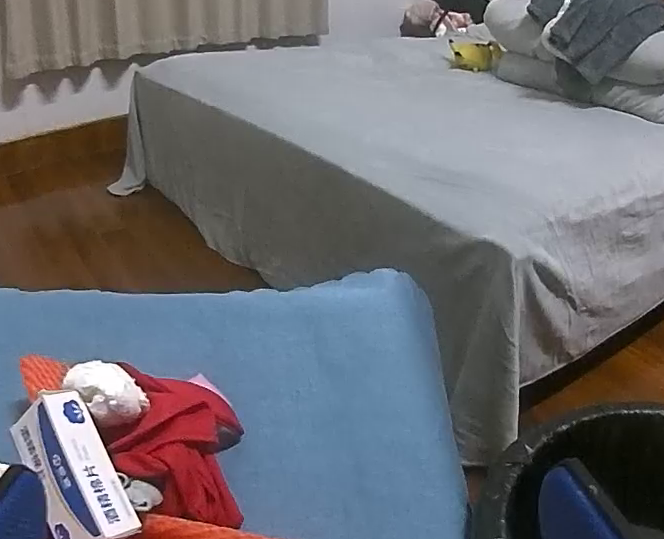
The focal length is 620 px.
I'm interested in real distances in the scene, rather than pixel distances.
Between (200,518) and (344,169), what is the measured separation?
937 millimetres

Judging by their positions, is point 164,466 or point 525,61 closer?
point 164,466

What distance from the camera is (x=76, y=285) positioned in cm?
164.0

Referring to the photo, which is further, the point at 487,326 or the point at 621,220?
the point at 621,220

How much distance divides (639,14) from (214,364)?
1736 millimetres

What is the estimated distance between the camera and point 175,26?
2501 millimetres

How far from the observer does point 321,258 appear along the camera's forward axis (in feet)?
4.487

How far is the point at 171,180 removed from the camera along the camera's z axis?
80.08 inches

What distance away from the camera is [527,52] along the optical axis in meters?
1.937

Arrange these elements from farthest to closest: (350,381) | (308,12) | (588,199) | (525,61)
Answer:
(308,12) > (525,61) > (588,199) > (350,381)

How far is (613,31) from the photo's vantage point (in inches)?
63.12

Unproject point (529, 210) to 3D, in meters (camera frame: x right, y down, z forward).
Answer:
(0.338, -0.102, 1.008)

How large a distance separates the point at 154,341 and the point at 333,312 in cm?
18.7

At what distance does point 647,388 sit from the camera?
1.280 metres

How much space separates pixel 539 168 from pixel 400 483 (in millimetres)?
911

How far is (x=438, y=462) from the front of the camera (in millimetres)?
457

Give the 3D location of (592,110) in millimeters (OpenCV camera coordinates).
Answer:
(786, -479, 1683)

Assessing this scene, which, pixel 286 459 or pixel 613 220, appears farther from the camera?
pixel 613 220

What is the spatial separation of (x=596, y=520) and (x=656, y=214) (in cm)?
134.8

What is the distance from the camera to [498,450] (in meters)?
1.038

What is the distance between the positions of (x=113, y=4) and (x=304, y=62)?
92.8cm

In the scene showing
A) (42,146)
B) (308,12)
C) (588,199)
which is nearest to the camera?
(588,199)

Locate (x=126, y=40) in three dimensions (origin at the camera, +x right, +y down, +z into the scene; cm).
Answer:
(-86.6, -99.0, 239.3)
